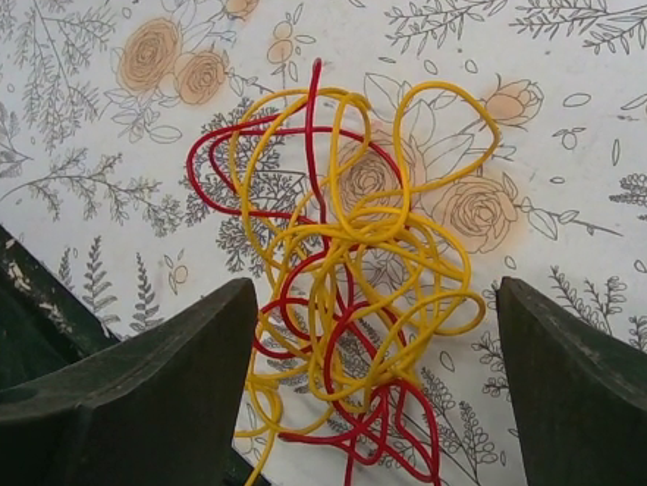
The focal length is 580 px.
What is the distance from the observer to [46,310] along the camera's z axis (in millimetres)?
291

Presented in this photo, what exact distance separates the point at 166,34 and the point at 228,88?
0.06 metres

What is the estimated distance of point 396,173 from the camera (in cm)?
20.1

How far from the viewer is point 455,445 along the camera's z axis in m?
0.17

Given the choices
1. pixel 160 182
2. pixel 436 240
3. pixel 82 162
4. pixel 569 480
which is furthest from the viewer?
pixel 82 162

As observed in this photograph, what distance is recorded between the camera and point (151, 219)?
25.9 cm

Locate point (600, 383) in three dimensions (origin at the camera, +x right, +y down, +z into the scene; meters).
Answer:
(0.039, 0.020, 0.078)

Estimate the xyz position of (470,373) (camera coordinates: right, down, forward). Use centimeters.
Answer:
(4.5, 4.0, 17.5)

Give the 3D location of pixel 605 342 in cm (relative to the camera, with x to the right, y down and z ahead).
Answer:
(4.8, 1.7, 9.5)

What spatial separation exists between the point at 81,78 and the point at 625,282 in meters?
0.28

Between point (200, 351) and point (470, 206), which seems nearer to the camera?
point (200, 351)

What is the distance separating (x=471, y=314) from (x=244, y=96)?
136 millimetres

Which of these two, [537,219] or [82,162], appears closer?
[537,219]

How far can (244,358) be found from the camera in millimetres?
141

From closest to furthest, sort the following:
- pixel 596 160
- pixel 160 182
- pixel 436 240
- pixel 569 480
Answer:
1. pixel 569 480
2. pixel 596 160
3. pixel 436 240
4. pixel 160 182

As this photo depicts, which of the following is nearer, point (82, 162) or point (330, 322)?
point (330, 322)

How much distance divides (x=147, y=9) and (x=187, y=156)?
9.3 cm

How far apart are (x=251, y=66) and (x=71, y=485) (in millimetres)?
211

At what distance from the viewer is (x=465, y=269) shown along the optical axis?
0.584 ft

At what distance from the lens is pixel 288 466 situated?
7.89 inches

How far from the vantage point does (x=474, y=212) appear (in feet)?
0.61

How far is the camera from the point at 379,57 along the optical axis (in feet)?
0.71

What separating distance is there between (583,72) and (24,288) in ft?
0.91
